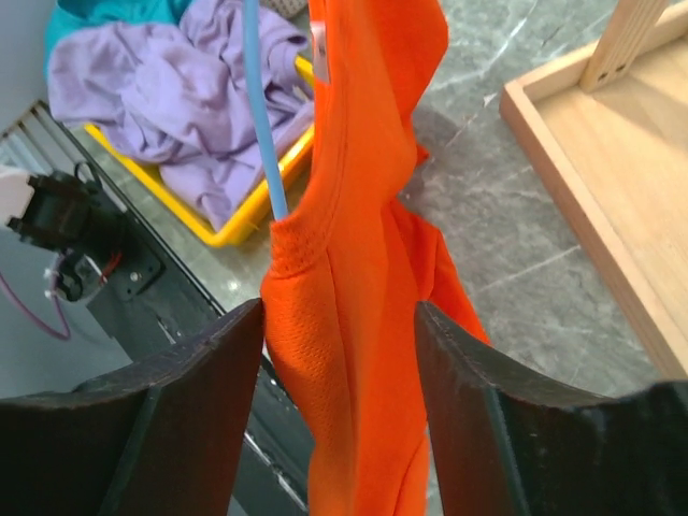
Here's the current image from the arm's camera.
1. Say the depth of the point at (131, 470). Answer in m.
Depth: 0.063 meters.
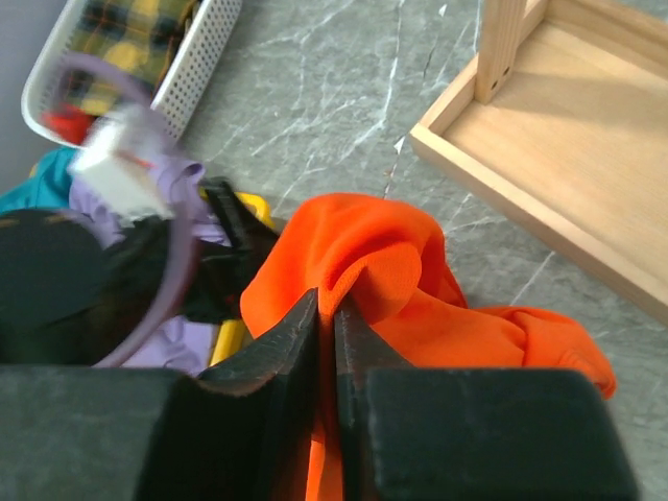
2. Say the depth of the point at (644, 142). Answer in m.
Depth: 0.423 meters.
